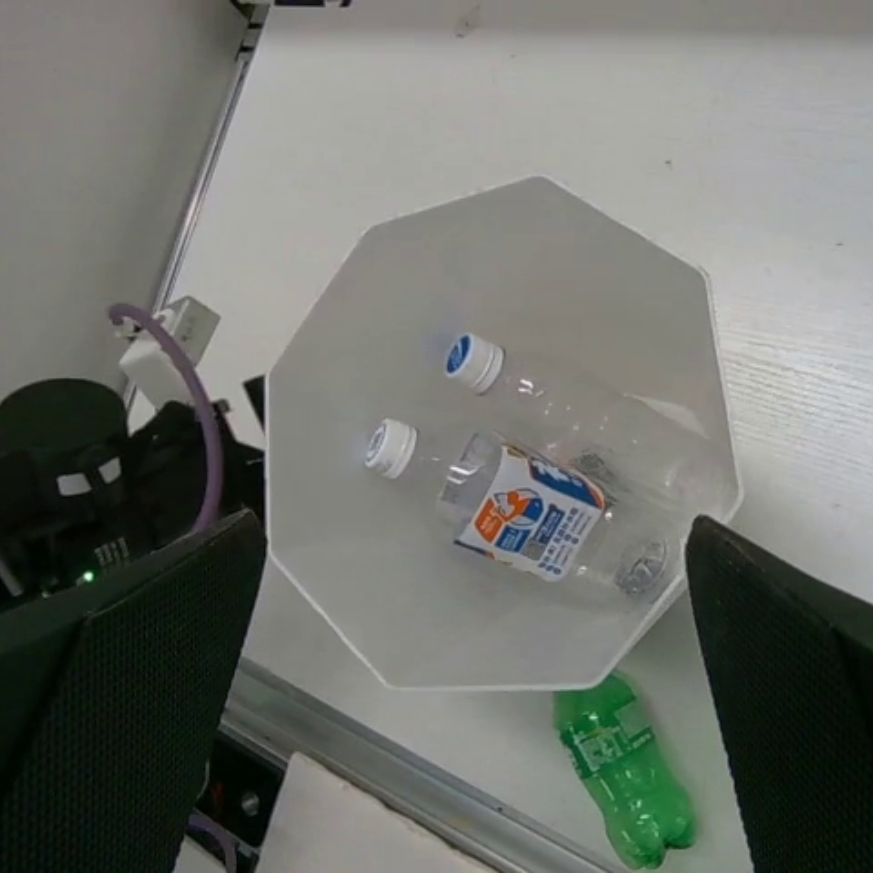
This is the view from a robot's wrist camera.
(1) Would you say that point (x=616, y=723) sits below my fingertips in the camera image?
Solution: Yes
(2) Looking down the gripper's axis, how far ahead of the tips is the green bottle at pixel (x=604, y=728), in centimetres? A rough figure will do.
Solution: 8 centimetres
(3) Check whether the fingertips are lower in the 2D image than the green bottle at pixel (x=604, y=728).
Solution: No
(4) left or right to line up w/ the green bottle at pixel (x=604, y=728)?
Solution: Right
